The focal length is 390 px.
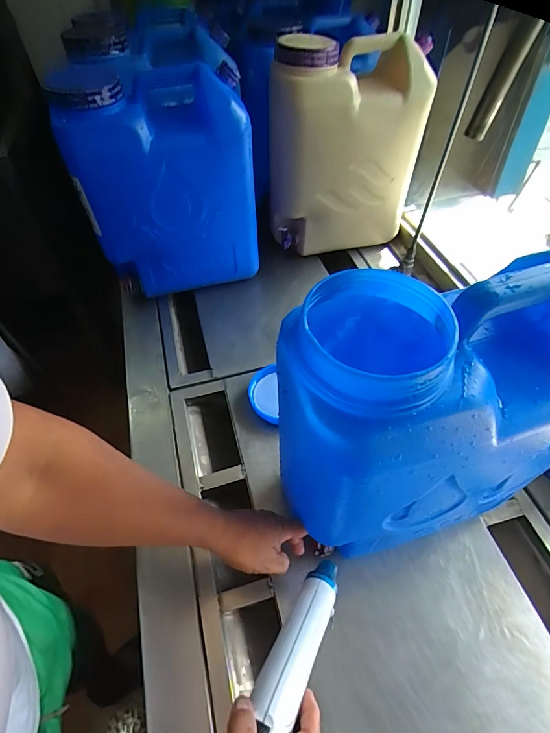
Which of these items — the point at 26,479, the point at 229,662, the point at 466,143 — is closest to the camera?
the point at 26,479

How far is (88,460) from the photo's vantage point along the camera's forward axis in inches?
12.96

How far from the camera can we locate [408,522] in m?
0.41

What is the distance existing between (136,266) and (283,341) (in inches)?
21.82

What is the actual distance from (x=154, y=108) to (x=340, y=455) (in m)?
0.70

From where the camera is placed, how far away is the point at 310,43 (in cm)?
64.6

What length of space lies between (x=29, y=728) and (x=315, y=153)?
3.041 ft

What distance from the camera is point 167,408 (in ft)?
2.32

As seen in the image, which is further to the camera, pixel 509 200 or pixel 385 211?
pixel 509 200

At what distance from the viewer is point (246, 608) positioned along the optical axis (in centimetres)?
54.5

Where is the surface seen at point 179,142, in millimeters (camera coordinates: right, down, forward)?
(-165, -389, 675)

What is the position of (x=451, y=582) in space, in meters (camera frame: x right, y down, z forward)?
(0.240, 0.294, 0.529)

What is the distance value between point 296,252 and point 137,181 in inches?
16.35

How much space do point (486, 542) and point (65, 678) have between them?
1.981ft

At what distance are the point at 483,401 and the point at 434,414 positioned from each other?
4.5 cm

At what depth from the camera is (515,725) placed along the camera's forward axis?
1.457ft

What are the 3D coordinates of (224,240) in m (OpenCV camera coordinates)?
(-0.099, -0.247, 0.765)

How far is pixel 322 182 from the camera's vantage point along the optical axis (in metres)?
0.79

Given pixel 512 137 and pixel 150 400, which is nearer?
pixel 150 400

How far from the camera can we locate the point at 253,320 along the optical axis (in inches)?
33.39

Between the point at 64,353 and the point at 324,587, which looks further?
the point at 64,353

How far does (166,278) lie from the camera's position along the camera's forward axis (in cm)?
80.6

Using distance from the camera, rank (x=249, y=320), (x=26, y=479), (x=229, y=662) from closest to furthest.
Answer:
1. (x=26, y=479)
2. (x=229, y=662)
3. (x=249, y=320)
